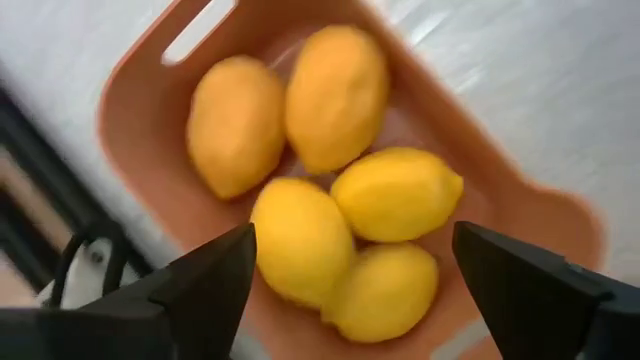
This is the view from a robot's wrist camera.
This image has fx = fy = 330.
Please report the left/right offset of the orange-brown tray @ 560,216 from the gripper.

Right 92 millimetres.

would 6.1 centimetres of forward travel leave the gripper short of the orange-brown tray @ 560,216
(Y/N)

N.

